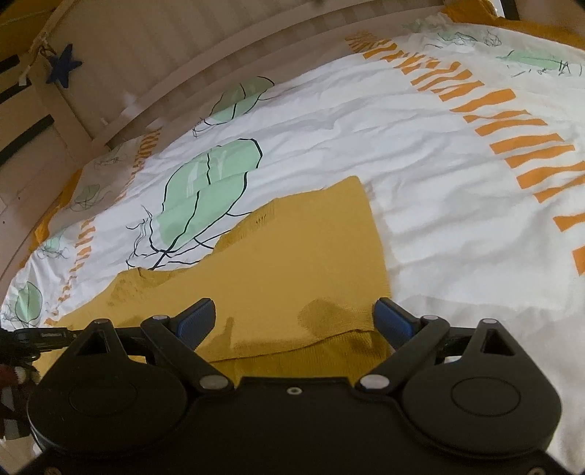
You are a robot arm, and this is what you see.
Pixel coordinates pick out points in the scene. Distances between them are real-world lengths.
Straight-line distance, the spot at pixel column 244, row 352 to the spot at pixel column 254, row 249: 3.6 in.
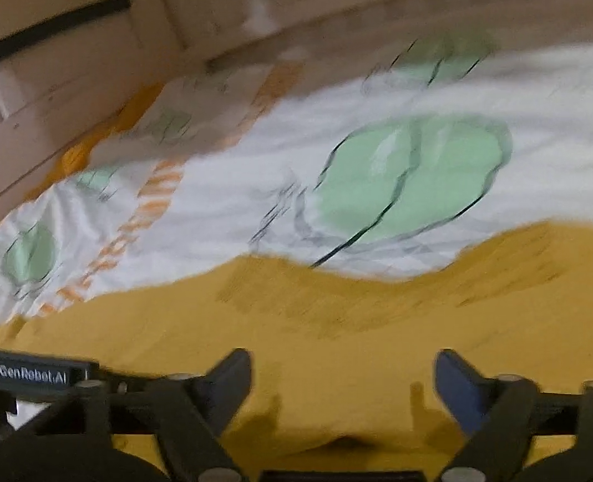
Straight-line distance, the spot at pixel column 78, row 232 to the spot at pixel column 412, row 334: 26.1 in.
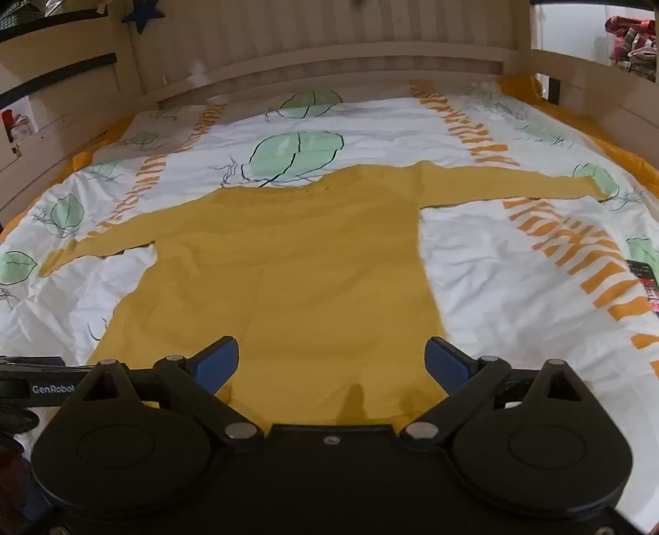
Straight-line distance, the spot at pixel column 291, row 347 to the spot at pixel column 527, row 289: 9.1 in.
